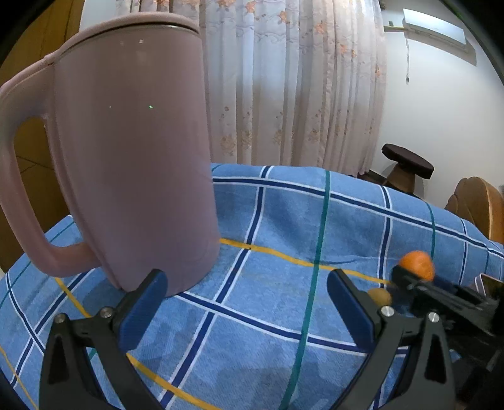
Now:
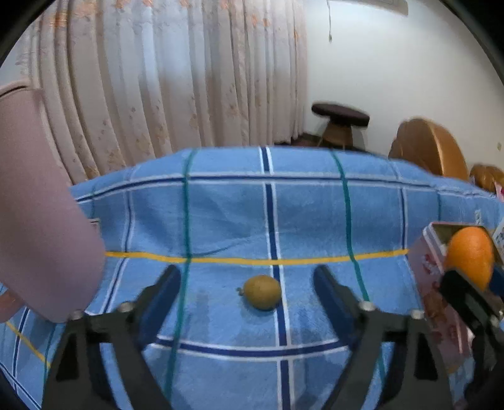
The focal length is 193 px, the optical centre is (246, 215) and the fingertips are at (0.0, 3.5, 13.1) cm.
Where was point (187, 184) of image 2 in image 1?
[328, 199]
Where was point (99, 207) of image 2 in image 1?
[219, 192]
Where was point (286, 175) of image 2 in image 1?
[400, 214]
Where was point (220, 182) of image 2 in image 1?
[354, 206]
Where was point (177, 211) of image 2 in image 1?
[314, 220]
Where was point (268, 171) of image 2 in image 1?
[389, 208]
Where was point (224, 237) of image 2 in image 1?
[349, 252]
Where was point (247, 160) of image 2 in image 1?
[374, 194]
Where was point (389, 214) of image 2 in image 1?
[455, 261]
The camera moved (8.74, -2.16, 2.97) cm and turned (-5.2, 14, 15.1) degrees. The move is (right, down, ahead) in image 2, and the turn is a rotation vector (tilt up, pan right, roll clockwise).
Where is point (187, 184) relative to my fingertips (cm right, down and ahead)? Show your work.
In image 1: (328, 199)
Lens distortion: too large to triangulate
Estimated depth ≈ 17.9 cm
Right of the camera ≈ -5.7 cm
Down from the camera ≈ -3.0 cm
Offset = (right, down, depth) - fingertips = (-5.7, -3.0, 17.9) - (0.0, 3.5, 13.1) = (-5.7, -6.5, 4.8) cm
Would closing now pinch that exact spot? no
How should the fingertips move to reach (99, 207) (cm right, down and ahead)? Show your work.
In image 1: (219, 192)
Lens distortion: too large to triangulate
Estimated depth ≈ 19.8 cm
Right of the camera ≈ -19.3 cm
Down from the camera ≈ -1.1 cm
Offset = (right, down, depth) - fingertips = (-19.3, -1.1, 19.8) - (0.0, 3.5, 13.1) = (-19.3, -4.6, 6.7) cm
Would closing now pinch that exact spot? no
